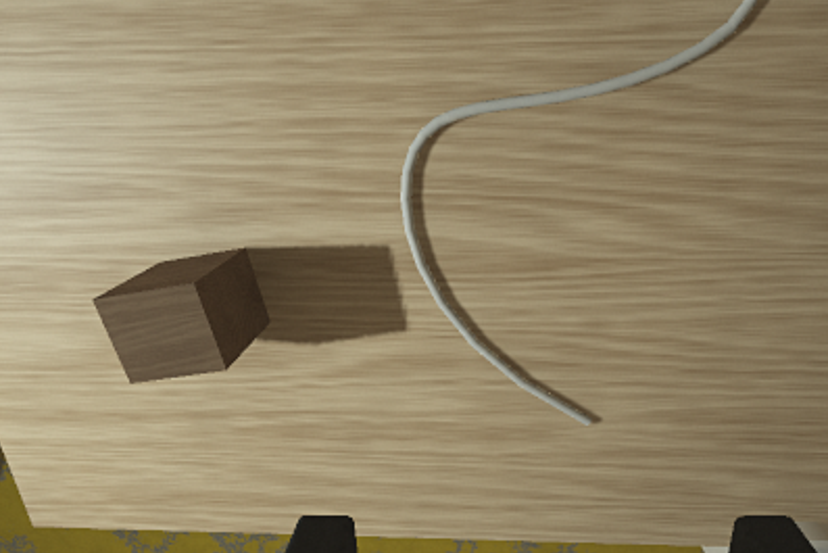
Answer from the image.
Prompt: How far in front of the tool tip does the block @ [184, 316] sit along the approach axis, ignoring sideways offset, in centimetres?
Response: 17.1 centimetres

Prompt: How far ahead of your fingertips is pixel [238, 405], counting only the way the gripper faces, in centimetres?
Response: 23.4 centimetres

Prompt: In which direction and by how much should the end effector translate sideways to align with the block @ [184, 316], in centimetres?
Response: Left by 14.5 centimetres

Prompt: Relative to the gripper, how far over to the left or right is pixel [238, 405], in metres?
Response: Left by 0.156 metres

